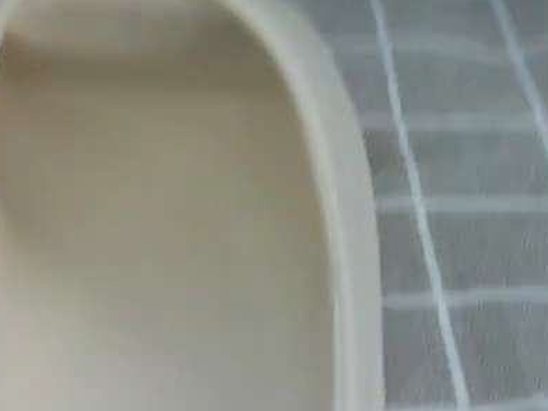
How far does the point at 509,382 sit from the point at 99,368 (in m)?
0.10

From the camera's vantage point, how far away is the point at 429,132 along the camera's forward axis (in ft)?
1.31

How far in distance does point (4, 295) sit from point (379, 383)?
0.287ft

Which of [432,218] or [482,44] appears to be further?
[482,44]

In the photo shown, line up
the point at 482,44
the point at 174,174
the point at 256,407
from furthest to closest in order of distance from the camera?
1. the point at 482,44
2. the point at 174,174
3. the point at 256,407

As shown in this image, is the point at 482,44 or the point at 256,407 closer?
the point at 256,407

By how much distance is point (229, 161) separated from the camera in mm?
349

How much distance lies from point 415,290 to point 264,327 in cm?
5.7

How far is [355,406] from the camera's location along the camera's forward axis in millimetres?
269

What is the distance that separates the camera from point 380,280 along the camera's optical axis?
0.35m

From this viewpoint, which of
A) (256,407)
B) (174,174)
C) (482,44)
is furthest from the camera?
(482,44)

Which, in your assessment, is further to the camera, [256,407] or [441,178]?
[441,178]

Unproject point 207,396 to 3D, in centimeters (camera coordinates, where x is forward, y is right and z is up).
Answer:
(29.0, -1.5, -4.3)

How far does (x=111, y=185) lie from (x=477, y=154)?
4.64 inches

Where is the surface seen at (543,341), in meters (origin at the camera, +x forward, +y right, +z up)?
(0.333, 0.072, -0.037)

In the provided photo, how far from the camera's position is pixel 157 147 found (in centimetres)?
35.8

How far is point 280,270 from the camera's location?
316 millimetres

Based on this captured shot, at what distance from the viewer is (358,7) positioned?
0.45 metres

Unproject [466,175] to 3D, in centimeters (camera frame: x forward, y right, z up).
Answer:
(38.4, 5.9, 0.9)

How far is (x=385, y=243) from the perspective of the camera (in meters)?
0.36

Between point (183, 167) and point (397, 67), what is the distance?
0.10 meters

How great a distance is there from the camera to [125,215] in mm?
334

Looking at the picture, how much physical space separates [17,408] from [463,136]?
0.18 m
